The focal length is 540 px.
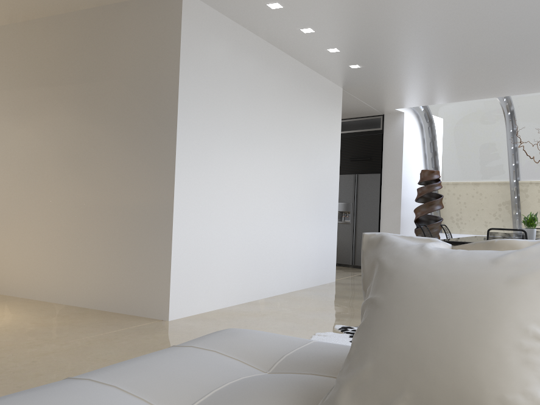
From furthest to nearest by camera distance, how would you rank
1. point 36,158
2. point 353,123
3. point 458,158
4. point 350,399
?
point 353,123
point 458,158
point 36,158
point 350,399

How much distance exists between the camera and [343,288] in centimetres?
729

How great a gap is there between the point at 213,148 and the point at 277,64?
1.65 m

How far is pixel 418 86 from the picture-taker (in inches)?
306

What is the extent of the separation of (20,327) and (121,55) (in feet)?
8.39

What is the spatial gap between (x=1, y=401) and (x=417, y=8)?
4.71 m

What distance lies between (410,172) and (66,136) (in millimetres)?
6400

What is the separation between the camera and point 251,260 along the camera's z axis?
19.3 ft

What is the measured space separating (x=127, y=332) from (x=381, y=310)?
3.46 meters

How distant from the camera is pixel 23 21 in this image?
581 cm

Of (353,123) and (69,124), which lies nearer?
(69,124)

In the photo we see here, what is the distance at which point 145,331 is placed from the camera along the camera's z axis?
4294 mm

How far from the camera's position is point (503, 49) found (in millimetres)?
5963

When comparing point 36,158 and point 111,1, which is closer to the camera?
point 111,1

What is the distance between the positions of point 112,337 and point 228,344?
7.96 ft

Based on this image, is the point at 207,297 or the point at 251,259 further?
the point at 251,259

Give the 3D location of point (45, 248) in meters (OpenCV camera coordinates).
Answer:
(-2.25, 0.46, 5.50)

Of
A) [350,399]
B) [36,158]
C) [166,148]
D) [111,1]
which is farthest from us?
[36,158]

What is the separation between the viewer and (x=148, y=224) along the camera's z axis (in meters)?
4.86

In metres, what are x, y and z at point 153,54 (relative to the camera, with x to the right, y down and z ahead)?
(-1.05, -1.34, 4.92)

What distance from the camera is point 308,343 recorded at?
2006 millimetres

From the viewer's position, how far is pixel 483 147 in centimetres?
974

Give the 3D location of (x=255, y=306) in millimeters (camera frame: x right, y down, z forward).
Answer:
(-151, 1079, 5598)
